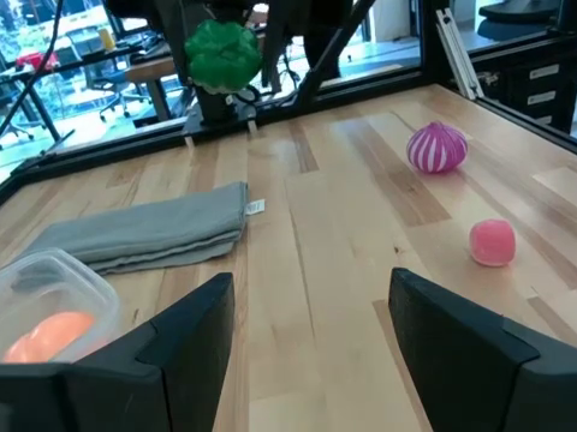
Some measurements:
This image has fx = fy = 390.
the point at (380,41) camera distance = 387 cm
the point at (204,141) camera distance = 65 cm
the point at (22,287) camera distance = 24 cm
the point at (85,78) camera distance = 340 cm
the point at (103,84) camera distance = 344 cm
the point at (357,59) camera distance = 375 cm
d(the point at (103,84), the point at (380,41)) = 265 cm
